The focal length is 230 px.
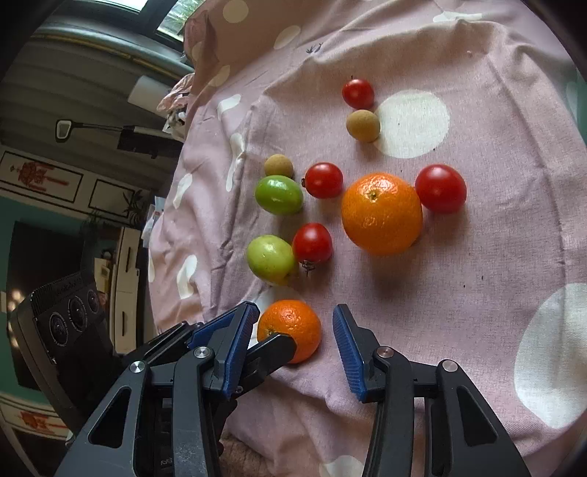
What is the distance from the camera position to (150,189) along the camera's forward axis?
6.248ft

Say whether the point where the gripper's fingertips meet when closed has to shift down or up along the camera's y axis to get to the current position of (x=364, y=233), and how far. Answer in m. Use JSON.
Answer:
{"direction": "up", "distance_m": 0.045}

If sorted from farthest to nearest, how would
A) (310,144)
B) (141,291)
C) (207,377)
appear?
(141,291)
(310,144)
(207,377)

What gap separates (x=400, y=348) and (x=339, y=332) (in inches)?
1.71

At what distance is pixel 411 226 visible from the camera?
100 millimetres

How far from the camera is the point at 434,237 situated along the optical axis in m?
0.11

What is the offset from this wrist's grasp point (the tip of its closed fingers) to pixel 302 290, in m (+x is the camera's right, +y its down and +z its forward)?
(0.006, -0.008, 0.039)

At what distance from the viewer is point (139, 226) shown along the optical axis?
72.07 inches

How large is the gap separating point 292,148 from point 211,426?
22.2 cm

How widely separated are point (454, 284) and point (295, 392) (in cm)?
11.8

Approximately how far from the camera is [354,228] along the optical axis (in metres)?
0.11

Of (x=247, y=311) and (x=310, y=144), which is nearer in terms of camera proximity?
(x=247, y=311)

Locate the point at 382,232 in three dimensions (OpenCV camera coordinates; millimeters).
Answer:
(43, -9, 103)

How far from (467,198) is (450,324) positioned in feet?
0.24

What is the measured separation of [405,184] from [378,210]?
22 mm

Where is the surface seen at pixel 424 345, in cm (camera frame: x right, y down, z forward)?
(7.2, 5.1, 10.1)

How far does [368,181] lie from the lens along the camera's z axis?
0.11 m

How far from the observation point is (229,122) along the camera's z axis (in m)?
0.28

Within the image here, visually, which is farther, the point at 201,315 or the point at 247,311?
the point at 201,315

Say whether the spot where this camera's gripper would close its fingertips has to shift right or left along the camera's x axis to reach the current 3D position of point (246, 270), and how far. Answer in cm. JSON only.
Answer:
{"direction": "left", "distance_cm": 4.2}

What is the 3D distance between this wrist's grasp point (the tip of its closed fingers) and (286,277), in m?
0.03

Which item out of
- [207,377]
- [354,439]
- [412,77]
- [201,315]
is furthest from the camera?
[201,315]

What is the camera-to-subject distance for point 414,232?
102 millimetres

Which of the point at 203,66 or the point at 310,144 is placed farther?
the point at 203,66

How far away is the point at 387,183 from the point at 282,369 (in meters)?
0.12

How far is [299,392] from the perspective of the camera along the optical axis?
0.11 m

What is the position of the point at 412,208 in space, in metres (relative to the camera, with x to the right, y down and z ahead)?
(0.059, -0.021, 0.098)
